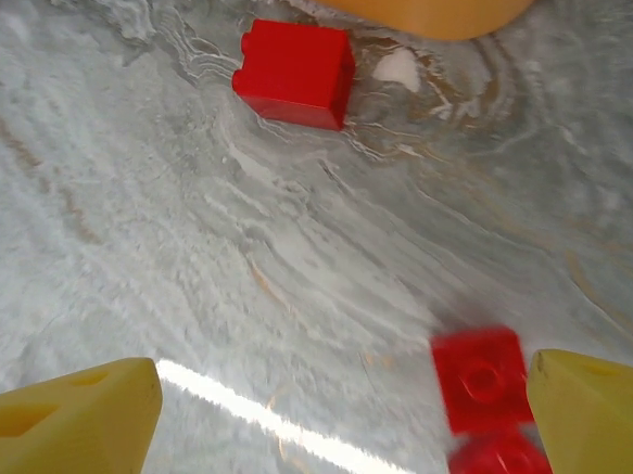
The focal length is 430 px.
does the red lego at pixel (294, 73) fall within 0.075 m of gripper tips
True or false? False.
